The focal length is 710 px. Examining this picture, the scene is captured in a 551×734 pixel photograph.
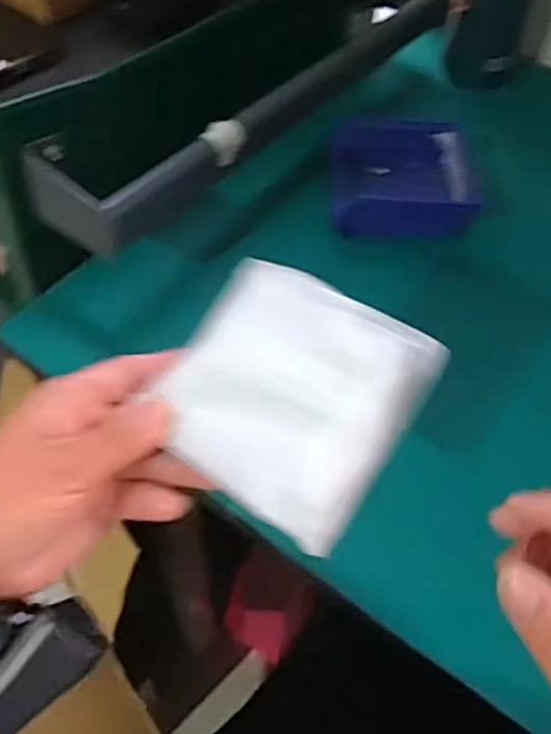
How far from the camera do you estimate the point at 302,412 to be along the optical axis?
0.296 m

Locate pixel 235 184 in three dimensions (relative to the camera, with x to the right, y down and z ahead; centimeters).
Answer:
(-3.2, -15.5, 57.8)

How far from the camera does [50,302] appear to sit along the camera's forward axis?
509mm

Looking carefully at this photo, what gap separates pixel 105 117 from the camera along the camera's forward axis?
0.483 meters

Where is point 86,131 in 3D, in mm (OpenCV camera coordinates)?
(-130, -166, 480)

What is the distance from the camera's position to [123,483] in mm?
322

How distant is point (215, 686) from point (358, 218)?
29.48 inches

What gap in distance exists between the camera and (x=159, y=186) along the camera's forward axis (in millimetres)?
463

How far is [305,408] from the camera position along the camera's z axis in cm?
29.5

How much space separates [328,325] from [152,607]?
31.47 inches

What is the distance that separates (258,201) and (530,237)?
0.332 m

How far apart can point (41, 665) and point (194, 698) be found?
78.2cm

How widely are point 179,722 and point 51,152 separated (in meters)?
0.817

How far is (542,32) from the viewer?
67.9cm

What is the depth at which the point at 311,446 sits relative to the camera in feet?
0.961

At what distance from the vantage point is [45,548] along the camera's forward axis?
0.994 ft

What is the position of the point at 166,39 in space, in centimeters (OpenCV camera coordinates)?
(-7.6, -23.2, 47.7)

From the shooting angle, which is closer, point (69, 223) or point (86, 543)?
point (86, 543)

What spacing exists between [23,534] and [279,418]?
0.113 meters
